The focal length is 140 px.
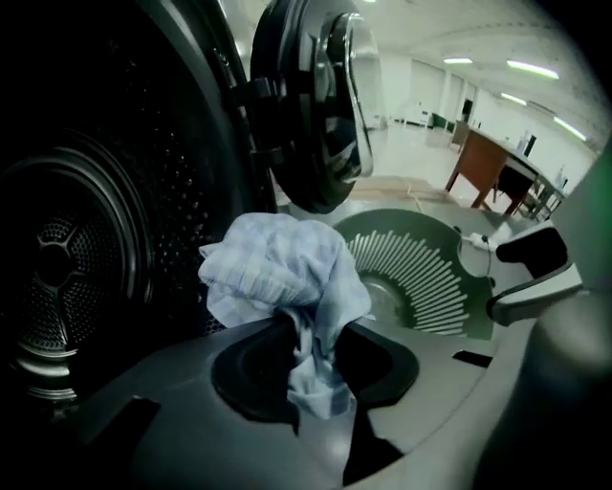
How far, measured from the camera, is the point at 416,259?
0.32m

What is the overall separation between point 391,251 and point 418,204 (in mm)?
580

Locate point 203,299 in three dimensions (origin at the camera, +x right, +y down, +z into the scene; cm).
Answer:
(-12.9, 6.6, 14.6)

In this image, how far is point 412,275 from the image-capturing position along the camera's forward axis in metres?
0.35

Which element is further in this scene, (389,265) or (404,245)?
(389,265)

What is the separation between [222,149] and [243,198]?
5.3 cm

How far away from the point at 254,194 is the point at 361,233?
9.04 inches

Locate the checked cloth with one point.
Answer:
(279, 267)

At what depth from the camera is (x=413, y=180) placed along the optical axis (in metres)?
1.14

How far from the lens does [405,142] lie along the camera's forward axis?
7.118 feet

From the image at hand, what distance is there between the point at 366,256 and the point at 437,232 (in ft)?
0.60

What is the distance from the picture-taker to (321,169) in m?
0.18

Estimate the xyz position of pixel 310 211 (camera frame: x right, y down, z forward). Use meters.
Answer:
(0.001, -0.061, 0.257)

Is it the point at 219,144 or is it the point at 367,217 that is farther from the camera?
the point at 367,217

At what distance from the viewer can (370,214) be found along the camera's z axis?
0.26 meters

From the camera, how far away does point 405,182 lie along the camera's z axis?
1085mm

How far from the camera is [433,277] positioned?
0.946 feet

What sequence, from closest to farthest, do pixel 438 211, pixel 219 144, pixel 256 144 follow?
pixel 219 144 < pixel 256 144 < pixel 438 211

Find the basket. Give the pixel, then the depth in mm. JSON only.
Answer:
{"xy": [426, 240], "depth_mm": 273}
